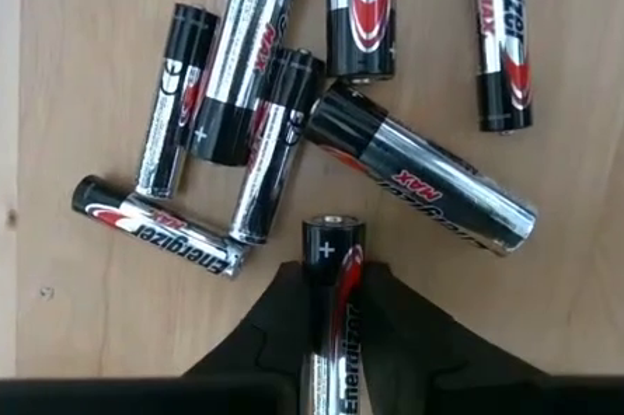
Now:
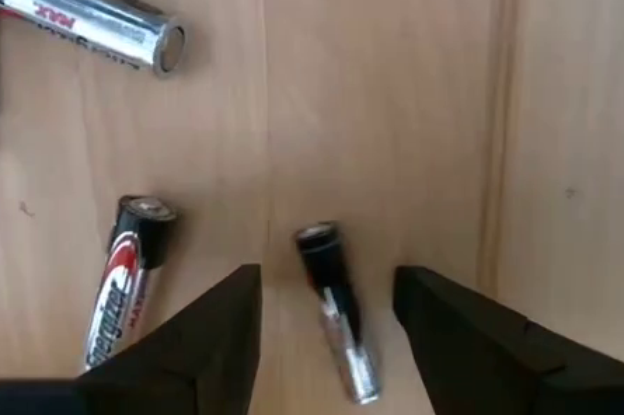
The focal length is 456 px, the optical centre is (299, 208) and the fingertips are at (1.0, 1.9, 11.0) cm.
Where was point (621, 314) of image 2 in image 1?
out of view
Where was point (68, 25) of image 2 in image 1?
[428, 197]
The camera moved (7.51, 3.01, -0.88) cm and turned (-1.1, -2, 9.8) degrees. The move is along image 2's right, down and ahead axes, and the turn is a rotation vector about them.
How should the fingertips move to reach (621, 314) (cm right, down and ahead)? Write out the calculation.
In image 1: out of view, so can't triangulate
Depth by eye ≈ 10.0 cm
Right of the camera ≈ 7.2 cm
Down from the camera ≈ 2.4 cm
Offset = (right, down, depth) - fingertips = (7.2, 2.4, 10.0) - (1.0, 1.9, 11.0) = (6.2, 0.5, -1.0) cm
Between the fingers? no
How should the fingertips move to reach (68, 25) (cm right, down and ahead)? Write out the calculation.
In image 1: (428, 197)
Lens distortion: small
With the camera's turn undone = (428, 197) rotated by (1.1, 2, -9.8) degrees = (441, 165)
Disparity in x = 441 - 68 = 373 px
Pixels from centre = 441 - 299 = 142 px
Depth = (focal length * move right - pixels from centre * move ahead) / disparity = (456 * 7.51 - 142 * (-0.88)) / 373 = (3424.56 - (-124.96)) / 373 = 3549.52 / 373 = 9.5 cm
Right of the camera = (x - centre x) * depth / focal length = (68 - 299) * 9.5 / 456 = -4.8 cm
Down from the camera = (y - centre y) * depth / focal length = (25 - 208) * 9.5 / 456 = -3.8 cm
Offset = (right, down, depth) - fingertips = (-4.8, -3.8, 9.5) - (1.0, 1.9, 11.0) = (-5.8, -5.7, -1.5) cm
Between the fingers? no
